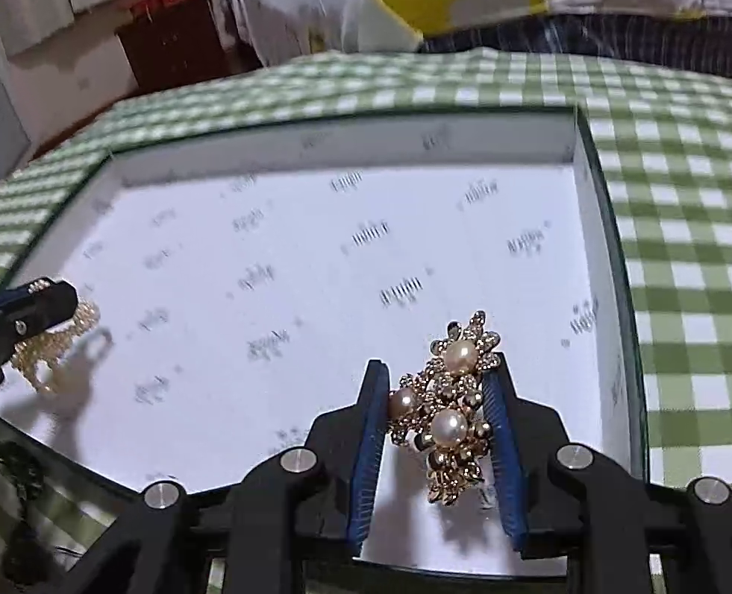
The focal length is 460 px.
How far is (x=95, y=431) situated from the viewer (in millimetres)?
178

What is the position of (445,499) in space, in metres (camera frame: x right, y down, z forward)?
(0.020, 0.055, 0.114)

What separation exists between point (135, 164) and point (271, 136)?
126mm

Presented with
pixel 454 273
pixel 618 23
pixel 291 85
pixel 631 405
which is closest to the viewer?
pixel 631 405

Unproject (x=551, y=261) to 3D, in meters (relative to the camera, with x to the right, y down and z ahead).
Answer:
(0.078, -0.015, 0.182)

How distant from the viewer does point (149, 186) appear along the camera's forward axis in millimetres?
313

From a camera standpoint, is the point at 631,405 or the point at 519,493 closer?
the point at 519,493

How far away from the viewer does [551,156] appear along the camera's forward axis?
0.22 metres

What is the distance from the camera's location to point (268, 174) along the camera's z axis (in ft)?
0.92

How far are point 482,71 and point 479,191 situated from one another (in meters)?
0.21

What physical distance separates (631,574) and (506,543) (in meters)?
0.08

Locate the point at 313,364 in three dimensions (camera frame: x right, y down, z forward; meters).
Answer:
(-0.021, 0.026, 0.178)

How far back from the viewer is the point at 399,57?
41.7 cm

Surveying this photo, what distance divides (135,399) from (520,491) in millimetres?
174

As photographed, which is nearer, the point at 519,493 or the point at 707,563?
the point at 707,563

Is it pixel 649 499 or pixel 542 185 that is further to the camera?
pixel 542 185

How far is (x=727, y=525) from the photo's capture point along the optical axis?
50mm

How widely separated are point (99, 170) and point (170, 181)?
0.208 feet

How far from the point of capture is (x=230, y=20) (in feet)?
6.42

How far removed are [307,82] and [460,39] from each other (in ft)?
0.63

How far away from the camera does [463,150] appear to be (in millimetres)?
236

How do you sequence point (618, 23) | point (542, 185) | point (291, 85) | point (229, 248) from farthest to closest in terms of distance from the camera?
point (618, 23) > point (291, 85) > point (229, 248) > point (542, 185)

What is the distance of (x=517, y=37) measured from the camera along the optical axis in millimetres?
461
